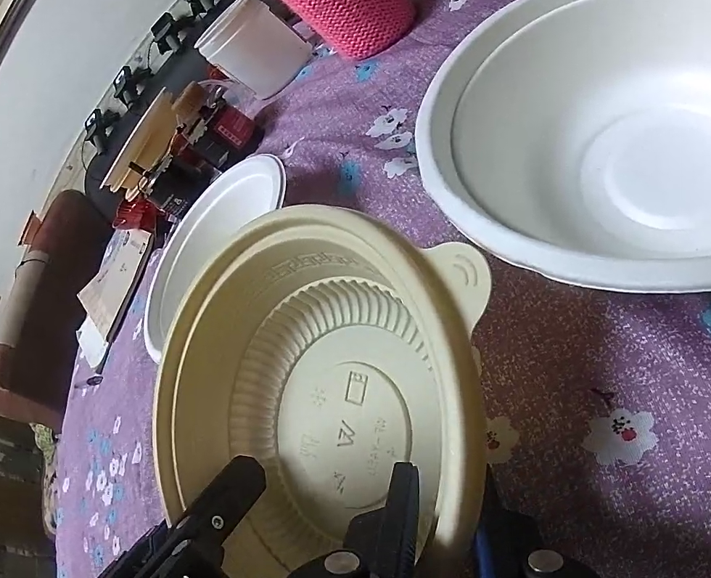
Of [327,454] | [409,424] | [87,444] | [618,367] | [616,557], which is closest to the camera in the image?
[616,557]

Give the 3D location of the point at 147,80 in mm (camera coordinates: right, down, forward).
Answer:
(-804, -796, 1425)

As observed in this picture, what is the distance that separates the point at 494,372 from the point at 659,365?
0.056 m

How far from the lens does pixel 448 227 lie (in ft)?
0.603

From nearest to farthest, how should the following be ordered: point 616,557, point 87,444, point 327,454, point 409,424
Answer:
point 616,557
point 409,424
point 327,454
point 87,444

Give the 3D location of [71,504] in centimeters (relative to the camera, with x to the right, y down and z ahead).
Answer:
(-35.8, 23.2, 41.3)

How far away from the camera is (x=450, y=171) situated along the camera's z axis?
126 mm

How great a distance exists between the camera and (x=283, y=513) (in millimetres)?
167

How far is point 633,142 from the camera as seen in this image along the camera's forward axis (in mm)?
143

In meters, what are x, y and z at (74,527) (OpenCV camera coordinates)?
(-0.340, 0.247, 0.385)

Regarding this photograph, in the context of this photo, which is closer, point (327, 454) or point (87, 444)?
point (327, 454)

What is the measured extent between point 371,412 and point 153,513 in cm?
21.3

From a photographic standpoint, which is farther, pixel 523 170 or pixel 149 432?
pixel 149 432

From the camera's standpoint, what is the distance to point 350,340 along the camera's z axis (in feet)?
0.545

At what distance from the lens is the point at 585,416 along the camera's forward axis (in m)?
0.114

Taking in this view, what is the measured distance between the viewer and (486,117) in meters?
0.149

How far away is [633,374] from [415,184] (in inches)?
5.29

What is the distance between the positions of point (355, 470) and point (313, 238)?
8.4cm

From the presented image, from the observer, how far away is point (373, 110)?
0.276 meters

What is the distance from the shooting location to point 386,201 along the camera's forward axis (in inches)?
8.66

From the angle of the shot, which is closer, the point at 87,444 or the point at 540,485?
the point at 540,485

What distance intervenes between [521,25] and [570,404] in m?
0.144

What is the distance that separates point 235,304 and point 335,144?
15.1cm
